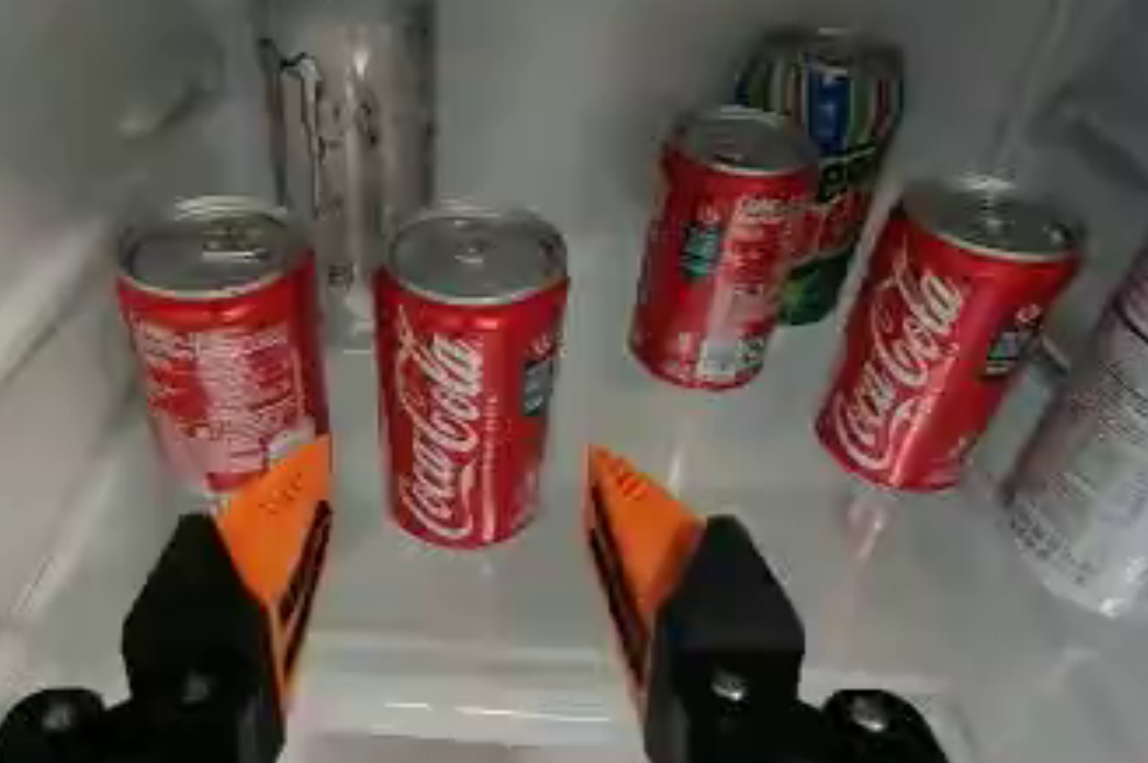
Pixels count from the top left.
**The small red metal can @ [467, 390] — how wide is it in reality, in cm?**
5.1

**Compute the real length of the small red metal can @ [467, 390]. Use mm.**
109

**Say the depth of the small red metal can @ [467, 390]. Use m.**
0.236

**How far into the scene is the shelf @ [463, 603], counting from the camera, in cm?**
26.8

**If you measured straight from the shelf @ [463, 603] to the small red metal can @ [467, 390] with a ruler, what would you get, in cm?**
7.7

